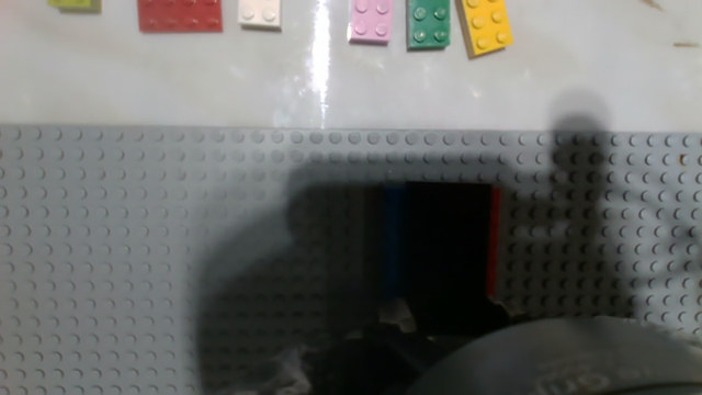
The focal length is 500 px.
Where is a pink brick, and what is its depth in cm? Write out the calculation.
Location: (369, 32)
Edge pixels: (351, 22), (391, 22)
Size in the image = 391 - 351 = 40 px
Physical size ~ 1.6 cm
Distance = focal length * physical size / size in the image = 500 * 1.6 / 40 = 20.0 cm
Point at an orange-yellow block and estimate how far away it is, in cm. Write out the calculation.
Location: (486, 34)
Edge pixels: (464, 28), (506, 18)
Size in the image = sqrt((506 - 464)**2 + (28 - 18)**2) = 43 px
Physical size ~ 1.7 cm
Distance = focal length * physical size / size in the image = 500 * 1.7 / 43 = 19.8 cm
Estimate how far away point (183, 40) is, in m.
0.198
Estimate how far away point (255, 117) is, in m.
0.204
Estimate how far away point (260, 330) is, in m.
0.216
